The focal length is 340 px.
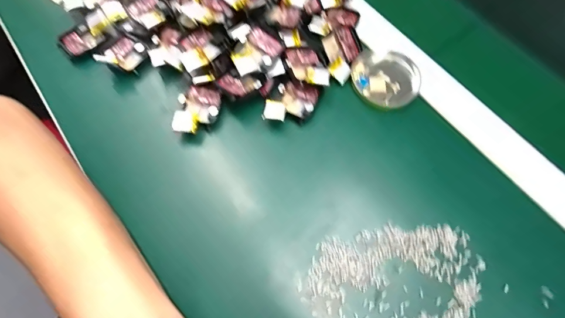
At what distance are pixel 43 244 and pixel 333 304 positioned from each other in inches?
7.74

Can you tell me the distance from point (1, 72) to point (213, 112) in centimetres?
31.3

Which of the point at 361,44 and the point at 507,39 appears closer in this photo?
the point at 361,44

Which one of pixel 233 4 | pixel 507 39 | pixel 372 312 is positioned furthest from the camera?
pixel 507 39

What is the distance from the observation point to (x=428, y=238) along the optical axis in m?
0.271

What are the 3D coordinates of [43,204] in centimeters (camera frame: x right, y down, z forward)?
(-14.9, 2.8, 20.9)

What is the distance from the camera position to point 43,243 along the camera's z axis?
0.200 meters

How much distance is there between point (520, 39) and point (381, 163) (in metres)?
0.608

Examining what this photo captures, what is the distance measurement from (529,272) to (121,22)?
454 millimetres

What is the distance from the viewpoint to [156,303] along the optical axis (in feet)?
0.681

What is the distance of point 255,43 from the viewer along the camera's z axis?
0.316 metres

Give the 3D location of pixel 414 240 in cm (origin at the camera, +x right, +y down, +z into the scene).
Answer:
(10.6, 6.5, 27.1)

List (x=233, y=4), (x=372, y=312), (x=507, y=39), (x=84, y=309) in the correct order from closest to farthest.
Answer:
1. (x=84, y=309)
2. (x=372, y=312)
3. (x=233, y=4)
4. (x=507, y=39)

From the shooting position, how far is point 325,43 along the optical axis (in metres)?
0.331

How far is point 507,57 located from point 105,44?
30.58 inches

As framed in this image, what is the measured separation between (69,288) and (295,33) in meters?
0.278

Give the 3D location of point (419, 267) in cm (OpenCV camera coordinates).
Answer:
(10.8, 8.5, 26.4)

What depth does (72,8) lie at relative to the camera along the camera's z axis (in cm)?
35.7

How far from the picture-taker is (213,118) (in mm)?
308

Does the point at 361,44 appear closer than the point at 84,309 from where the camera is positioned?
No

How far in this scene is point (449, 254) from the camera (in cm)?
26.7

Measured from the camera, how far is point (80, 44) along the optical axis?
1.116ft

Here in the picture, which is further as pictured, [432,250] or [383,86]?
[383,86]
